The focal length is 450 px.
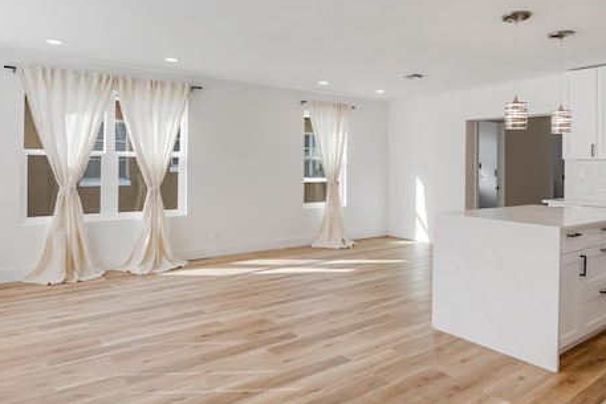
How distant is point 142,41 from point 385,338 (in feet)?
11.6

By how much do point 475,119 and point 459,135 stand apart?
352mm

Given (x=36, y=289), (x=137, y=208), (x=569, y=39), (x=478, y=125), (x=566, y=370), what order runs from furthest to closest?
1. (x=478, y=125)
2. (x=137, y=208)
3. (x=36, y=289)
4. (x=569, y=39)
5. (x=566, y=370)

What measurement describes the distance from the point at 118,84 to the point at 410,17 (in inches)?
143

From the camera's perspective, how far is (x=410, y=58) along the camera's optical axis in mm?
4890

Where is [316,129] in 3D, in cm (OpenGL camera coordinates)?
(22, 116, -710)

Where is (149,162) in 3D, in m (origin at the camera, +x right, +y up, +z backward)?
(-1.91, 0.50, -5.69)

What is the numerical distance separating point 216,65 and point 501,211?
12.0 ft

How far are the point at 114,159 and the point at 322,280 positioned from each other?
9.63 feet

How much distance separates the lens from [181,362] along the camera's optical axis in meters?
3.13

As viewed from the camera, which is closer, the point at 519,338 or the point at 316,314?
the point at 519,338

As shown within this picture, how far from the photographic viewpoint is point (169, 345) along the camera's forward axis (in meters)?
3.42

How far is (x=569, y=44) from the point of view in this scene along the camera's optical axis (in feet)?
13.7

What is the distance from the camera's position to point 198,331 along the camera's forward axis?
3.67 m

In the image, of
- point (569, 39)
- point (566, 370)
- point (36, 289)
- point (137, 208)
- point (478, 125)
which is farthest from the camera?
point (478, 125)

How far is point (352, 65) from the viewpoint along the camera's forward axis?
5274mm

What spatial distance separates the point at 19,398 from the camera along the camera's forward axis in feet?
8.88

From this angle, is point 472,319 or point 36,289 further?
point 36,289

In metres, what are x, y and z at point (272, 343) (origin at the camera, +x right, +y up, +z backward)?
(-0.22, -1.04, -3.42)

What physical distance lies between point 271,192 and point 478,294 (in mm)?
4051

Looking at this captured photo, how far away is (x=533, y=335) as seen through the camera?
2990 mm

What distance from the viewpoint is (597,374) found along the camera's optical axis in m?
2.86
